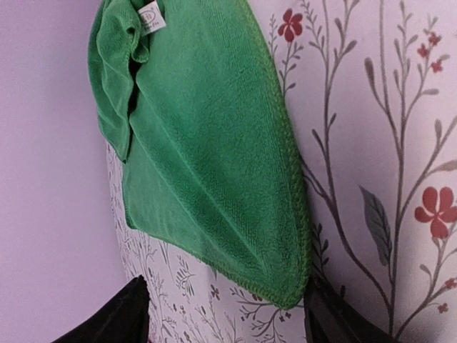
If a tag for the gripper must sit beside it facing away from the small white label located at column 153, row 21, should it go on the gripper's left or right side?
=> right
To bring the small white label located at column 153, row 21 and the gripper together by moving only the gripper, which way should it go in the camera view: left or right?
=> left
